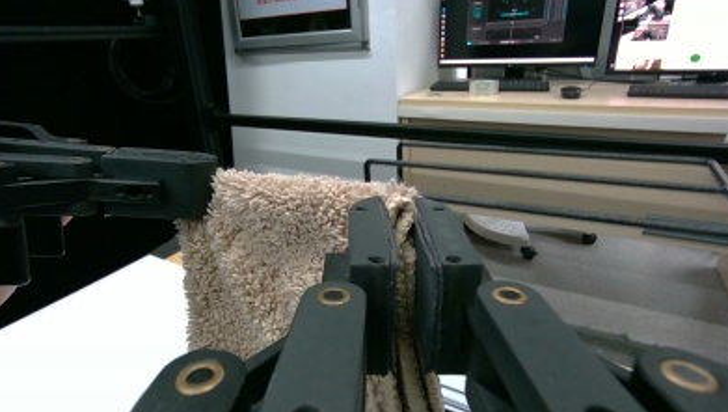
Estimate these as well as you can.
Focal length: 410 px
The picture puts the towel at pixel column 265, row 252 at a depth of 0.16 m.
From where the picture was taken, point column 114, row 375 is about 0.46 m away.
In the real scene, point column 470, row 41 and the towel at pixel column 265, row 252 are separated by 1.74 m, point to point.
Taking depth into account, point column 561, row 107 and point column 656, row 68 are 0.44 m apart.
In camera coordinates, point column 496, row 68 has a depth of 1.73 m.
